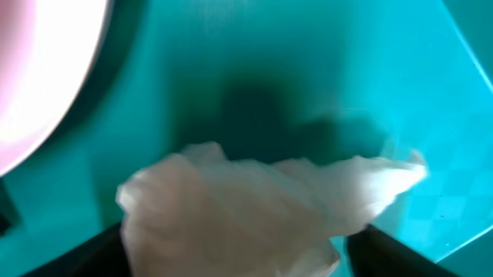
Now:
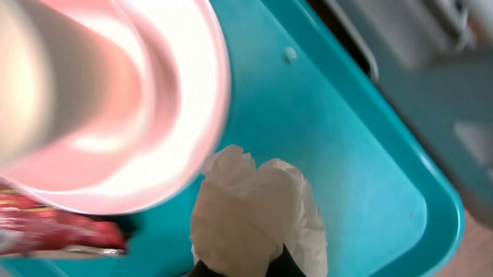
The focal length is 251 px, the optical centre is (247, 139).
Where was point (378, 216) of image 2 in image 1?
[438, 182]
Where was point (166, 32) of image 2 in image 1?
out of view
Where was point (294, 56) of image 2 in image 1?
out of view
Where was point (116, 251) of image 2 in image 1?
out of view
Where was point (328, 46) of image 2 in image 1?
out of view
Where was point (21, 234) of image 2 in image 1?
out of view
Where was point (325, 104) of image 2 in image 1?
out of view
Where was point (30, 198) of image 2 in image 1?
out of view
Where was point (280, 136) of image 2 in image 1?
[260, 29]
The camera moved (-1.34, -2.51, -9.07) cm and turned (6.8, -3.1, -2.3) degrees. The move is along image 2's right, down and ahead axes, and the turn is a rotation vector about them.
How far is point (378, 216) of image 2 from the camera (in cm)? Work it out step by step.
In image 1: (438, 182)
Lens distortion: small
Without the rotation = (438, 182) rotated by (-6.8, 3.1, 2.3) degrees = (464, 225)
Parallax in x = 464 - 378 = 86 px
Pixels from centre = 464 - 247 = 217 px
Depth = (focal length * move right - pixels from centre * move ahead) / parallax = (251 * (-1.34) - 217 * (-9.07)) / 86 = (-336.34 - (-1968.19)) / 86 = 1631.85 / 86 = 19.0 cm
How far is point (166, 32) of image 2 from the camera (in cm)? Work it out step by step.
In image 1: out of view, so can't triangulate
Estimated depth: about 15.4 cm
